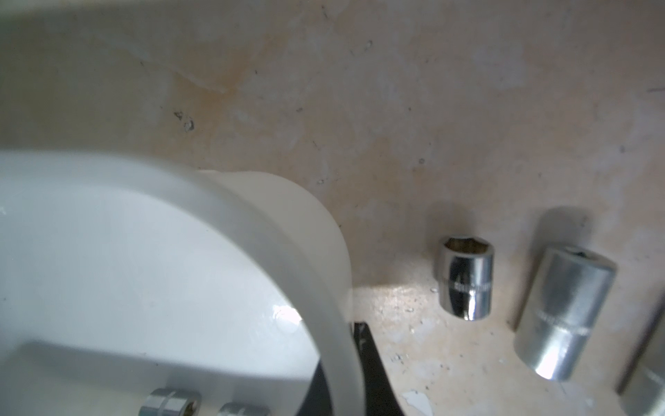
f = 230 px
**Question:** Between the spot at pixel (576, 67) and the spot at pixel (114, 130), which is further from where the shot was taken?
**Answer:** The spot at pixel (114, 130)

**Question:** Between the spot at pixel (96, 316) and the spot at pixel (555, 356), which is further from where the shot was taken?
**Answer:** The spot at pixel (96, 316)

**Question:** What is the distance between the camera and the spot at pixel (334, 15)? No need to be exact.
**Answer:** Around 9 centimetres

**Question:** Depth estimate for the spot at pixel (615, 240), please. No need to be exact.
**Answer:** Around 9 centimetres

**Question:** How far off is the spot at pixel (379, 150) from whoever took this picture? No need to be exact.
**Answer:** Around 10 centimetres

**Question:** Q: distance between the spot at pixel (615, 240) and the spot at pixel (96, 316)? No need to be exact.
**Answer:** Around 25 centimetres

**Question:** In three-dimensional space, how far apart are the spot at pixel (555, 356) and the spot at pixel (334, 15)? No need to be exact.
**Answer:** Around 15 centimetres

